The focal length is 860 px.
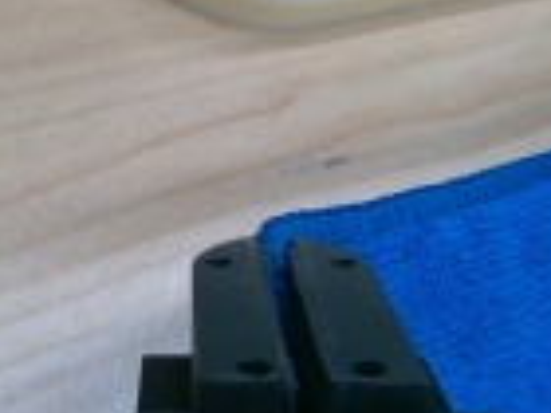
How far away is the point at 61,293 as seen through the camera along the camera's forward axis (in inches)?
5.95

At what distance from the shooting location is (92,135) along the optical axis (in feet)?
0.591

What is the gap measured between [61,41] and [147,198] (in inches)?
1.98

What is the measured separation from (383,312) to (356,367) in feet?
0.039

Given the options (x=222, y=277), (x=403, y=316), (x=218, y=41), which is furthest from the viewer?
(x=218, y=41)

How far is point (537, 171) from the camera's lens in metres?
0.194

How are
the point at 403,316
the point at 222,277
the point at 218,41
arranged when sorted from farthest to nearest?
the point at 218,41
the point at 403,316
the point at 222,277

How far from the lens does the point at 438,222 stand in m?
0.177

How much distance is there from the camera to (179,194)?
17.6 centimetres

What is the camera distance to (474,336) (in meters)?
0.165

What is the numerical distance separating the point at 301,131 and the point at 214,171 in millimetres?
27

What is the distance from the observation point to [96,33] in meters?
0.203

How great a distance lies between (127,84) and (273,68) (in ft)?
0.126

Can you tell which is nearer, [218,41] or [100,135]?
[100,135]

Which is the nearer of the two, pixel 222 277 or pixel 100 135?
pixel 222 277

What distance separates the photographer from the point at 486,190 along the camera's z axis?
18.5 cm

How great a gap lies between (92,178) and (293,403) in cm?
10.2

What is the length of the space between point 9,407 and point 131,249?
4.1 cm

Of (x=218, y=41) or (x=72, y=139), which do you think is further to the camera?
(x=218, y=41)

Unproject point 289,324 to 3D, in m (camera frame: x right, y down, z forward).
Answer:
(0.001, 0.014, 0.099)

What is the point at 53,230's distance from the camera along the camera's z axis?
0.160 metres

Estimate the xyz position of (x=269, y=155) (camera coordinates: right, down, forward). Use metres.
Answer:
(-0.002, -0.011, 0.192)

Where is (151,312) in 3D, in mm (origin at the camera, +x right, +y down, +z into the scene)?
(-23, 20, 154)
